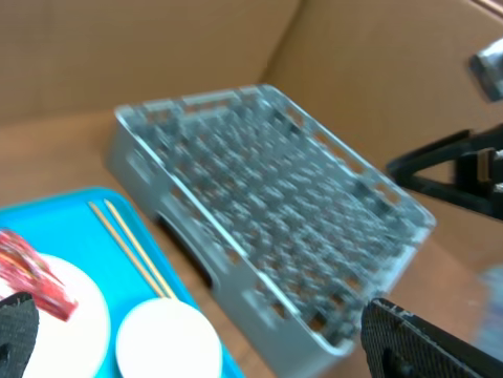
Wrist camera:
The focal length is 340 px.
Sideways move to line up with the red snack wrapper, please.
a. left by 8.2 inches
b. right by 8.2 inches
a.
